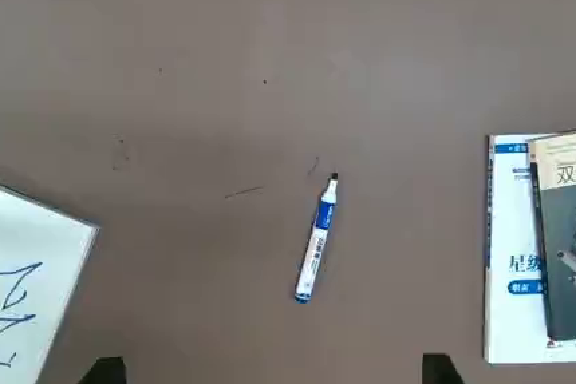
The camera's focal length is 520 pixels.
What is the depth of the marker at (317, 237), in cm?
52.8
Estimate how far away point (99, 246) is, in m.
0.534
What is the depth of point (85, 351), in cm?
54.7
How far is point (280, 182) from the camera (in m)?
0.526
